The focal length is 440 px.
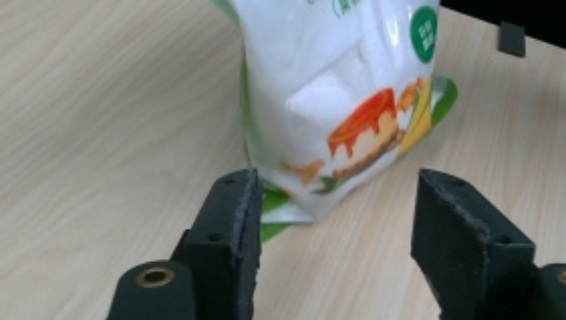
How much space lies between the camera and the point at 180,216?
0.205 metres

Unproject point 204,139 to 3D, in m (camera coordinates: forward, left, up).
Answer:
(0.239, 0.042, 0.011)

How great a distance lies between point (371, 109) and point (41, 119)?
0.569 ft

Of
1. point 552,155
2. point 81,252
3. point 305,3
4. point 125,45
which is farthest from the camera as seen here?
point 125,45

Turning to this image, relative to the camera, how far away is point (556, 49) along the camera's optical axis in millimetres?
352

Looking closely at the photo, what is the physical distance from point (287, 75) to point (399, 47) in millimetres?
57

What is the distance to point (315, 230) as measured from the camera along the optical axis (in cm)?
20.8

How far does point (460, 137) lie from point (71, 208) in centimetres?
21.8

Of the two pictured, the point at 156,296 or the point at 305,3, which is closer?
the point at 156,296

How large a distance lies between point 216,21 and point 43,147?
0.497ft

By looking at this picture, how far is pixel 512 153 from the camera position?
260 mm

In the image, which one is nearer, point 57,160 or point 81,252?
point 81,252

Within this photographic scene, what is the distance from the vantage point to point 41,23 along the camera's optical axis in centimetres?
29.2

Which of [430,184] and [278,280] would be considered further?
[278,280]

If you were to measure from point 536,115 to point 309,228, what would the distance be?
0.619ft

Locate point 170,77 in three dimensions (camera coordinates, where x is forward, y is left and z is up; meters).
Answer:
(0.270, 0.068, 0.050)

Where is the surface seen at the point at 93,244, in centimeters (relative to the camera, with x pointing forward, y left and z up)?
(19.1, 8.2, -3.7)

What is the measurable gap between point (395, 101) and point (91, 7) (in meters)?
0.230

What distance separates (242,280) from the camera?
0.078 metres

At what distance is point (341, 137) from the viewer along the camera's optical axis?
0.605 ft

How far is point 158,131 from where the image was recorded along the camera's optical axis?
9.41 inches

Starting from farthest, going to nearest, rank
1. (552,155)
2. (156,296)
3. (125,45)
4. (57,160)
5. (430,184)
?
(125,45) → (552,155) → (57,160) → (430,184) → (156,296)

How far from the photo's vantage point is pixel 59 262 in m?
0.184
